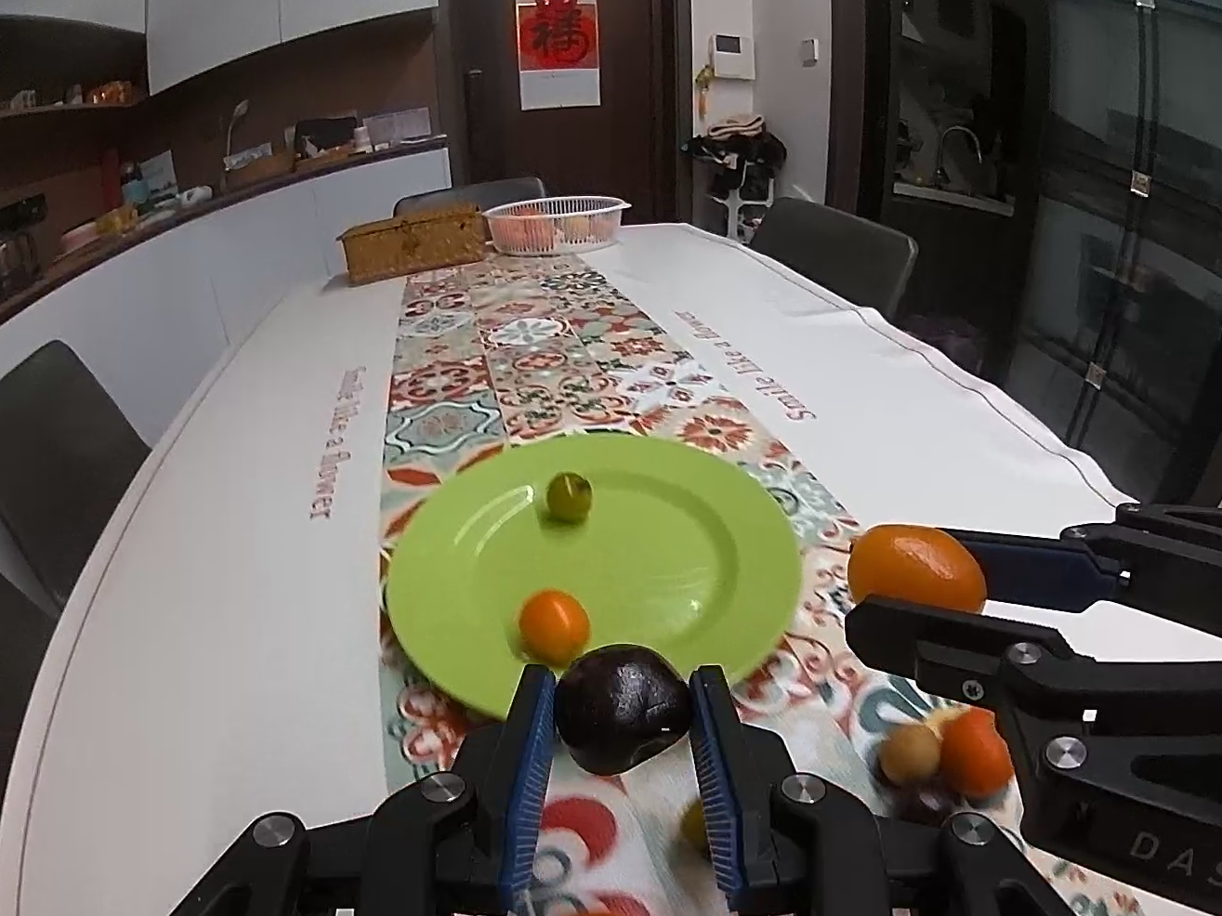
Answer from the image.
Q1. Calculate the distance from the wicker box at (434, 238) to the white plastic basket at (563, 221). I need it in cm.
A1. 22.7 cm

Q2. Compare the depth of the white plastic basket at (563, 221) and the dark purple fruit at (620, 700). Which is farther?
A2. the white plastic basket

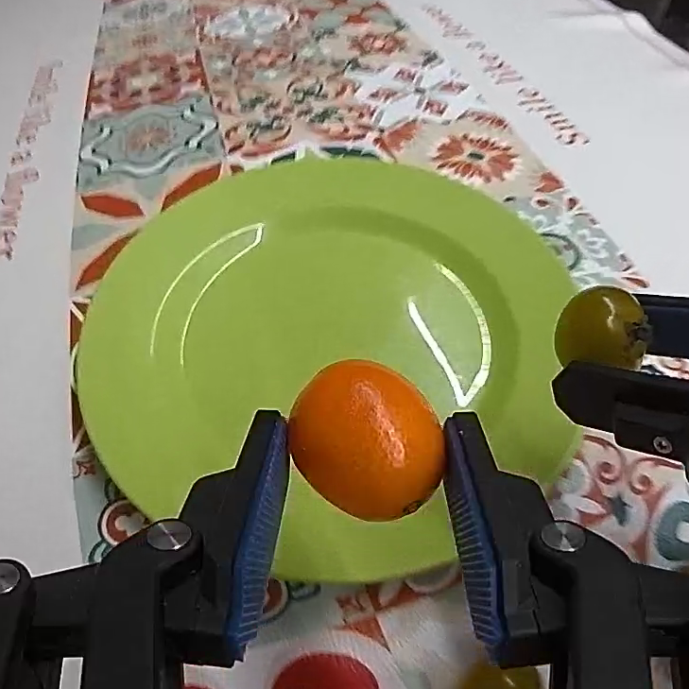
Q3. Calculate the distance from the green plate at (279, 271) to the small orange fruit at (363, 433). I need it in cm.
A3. 17.5 cm

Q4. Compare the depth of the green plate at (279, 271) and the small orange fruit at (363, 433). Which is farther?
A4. the green plate

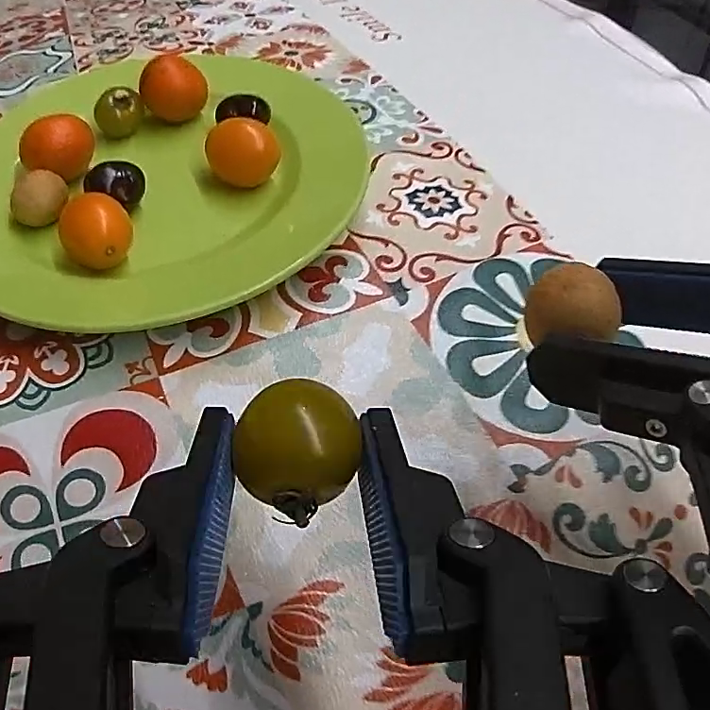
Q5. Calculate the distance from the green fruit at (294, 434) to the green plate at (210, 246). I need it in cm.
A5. 15.3 cm

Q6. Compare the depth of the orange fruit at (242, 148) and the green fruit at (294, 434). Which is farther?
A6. the orange fruit

